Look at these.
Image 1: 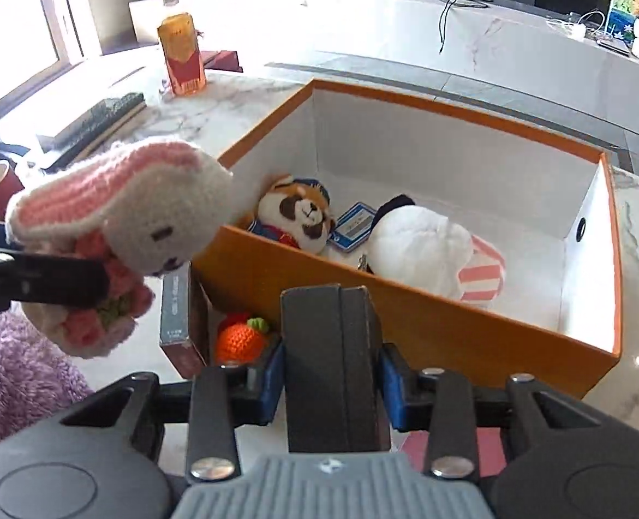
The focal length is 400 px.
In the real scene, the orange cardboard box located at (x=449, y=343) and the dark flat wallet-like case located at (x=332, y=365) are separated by thirteen centimetres, point to point.
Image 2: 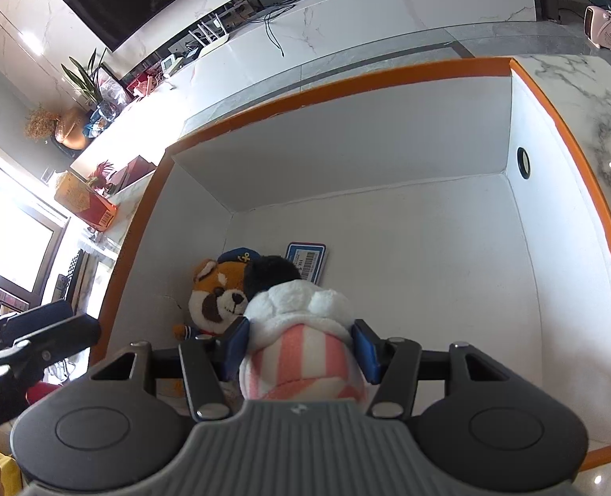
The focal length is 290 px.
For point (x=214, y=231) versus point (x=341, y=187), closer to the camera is point (x=341, y=187).
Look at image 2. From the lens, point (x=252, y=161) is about twenty-three centimetres away.
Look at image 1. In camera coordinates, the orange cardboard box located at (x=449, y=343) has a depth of twenty-three centimetres.
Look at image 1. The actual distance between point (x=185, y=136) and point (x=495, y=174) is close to forty-two centimetres.
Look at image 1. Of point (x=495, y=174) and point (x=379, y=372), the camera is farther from point (x=495, y=174).
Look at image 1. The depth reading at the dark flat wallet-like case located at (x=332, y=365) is twelve centimetres.
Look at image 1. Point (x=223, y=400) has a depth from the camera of eight centimetres.
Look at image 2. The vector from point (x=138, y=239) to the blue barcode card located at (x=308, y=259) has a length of fifteen centimetres.
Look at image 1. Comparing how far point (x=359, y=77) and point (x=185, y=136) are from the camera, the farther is point (x=359, y=77).
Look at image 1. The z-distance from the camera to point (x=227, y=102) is sixty-one centimetres.
